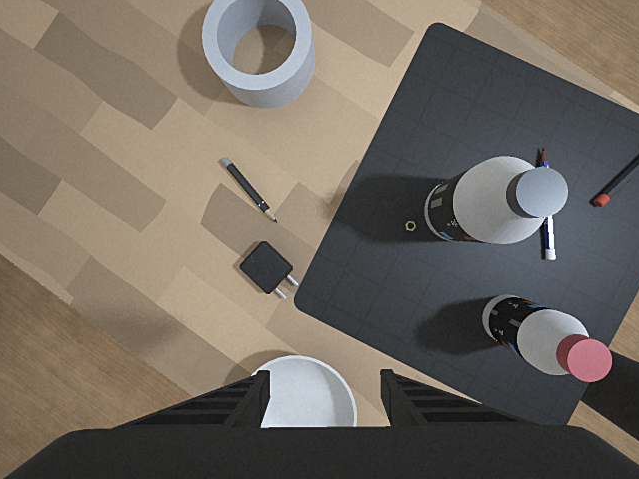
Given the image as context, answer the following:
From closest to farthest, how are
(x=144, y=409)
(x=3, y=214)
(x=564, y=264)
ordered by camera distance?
(x=564, y=264)
(x=3, y=214)
(x=144, y=409)

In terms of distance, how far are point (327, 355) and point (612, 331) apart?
29.6 centimetres

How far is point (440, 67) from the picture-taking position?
0.36 m

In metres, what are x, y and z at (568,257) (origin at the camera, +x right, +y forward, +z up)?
(0.258, 0.356, -0.019)

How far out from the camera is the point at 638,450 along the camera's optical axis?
1.02 metres

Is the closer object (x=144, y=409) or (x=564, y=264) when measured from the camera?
(x=564, y=264)

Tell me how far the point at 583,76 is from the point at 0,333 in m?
1.60

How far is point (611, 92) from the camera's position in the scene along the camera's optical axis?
0.35 meters

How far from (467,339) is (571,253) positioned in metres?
0.14

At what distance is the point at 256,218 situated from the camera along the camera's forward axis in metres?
0.38

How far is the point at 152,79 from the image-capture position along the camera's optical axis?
0.38 metres

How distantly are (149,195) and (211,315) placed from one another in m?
0.15

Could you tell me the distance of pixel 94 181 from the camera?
15.26 inches

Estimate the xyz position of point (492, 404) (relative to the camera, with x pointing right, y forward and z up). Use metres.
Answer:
(0.182, 0.363, -0.174)

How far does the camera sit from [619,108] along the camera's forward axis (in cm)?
35.1

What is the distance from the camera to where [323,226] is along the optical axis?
37.2 centimetres

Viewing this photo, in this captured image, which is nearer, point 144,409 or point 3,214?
point 3,214
